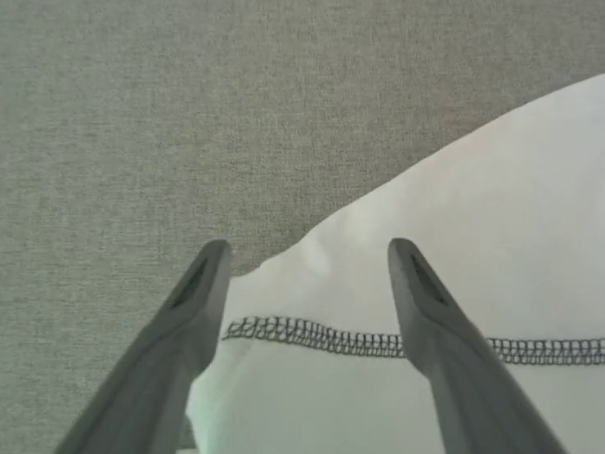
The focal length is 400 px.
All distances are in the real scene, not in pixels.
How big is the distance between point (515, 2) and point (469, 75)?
54 millimetres

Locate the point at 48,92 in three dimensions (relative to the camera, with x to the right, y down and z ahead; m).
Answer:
(-0.125, -0.066, 0.197)

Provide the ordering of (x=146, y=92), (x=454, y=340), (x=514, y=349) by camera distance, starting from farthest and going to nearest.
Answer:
(x=146, y=92)
(x=514, y=349)
(x=454, y=340)

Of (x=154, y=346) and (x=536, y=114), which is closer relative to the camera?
(x=154, y=346)

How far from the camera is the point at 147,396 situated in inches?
2.62

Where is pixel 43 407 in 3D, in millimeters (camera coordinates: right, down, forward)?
(-100, 70, 164)

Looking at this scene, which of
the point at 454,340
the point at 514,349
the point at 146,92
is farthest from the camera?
the point at 146,92

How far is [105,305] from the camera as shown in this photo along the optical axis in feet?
0.56

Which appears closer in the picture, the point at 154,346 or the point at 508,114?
the point at 154,346

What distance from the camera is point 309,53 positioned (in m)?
0.19

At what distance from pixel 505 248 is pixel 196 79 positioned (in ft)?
0.52

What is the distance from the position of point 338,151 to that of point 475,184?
6.1 centimetres

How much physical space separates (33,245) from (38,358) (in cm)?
4.7

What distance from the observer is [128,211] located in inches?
6.99

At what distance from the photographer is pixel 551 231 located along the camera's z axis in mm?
163

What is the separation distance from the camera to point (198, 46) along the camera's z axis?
195 mm

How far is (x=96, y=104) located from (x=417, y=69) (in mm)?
153

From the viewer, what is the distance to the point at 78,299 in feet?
0.56

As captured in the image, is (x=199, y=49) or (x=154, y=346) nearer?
(x=154, y=346)

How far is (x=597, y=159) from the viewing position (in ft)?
0.55

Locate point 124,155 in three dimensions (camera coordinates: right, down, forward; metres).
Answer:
(-0.081, -0.032, 0.184)

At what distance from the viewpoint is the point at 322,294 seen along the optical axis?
15.9 cm

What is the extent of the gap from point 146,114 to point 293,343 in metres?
0.12
